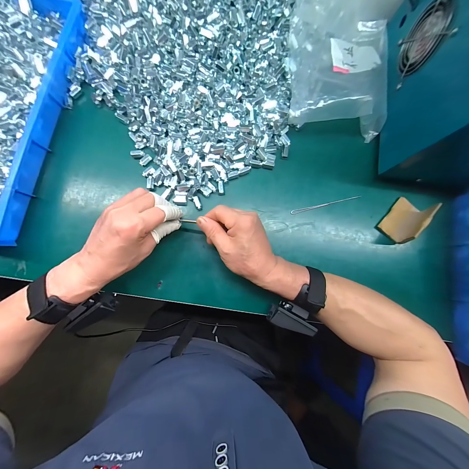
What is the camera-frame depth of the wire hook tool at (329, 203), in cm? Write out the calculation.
Edges: (290, 213), (360, 195)
Actual size across the line of sight ≈ 12.4 cm
Size in the image = sqrt((360 - 290)^2 + (213 - 195)^2) = 72 px
Focal length ≈ 210 px
Depth = focal length * actual size / size in the image = 210 * 12.4 / 72 = 36.2 cm
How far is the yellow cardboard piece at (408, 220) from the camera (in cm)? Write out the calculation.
Edges: (376, 228), (441, 204)
Actual size across the line of sight ≈ 11.4 cm
Size in the image = sqrt((441 - 376)^2 + (228 - 204)^2) = 69 px
Depth = focal length * actual size / size in the image = 210 * 11.4 / 69 = 34.7 cm
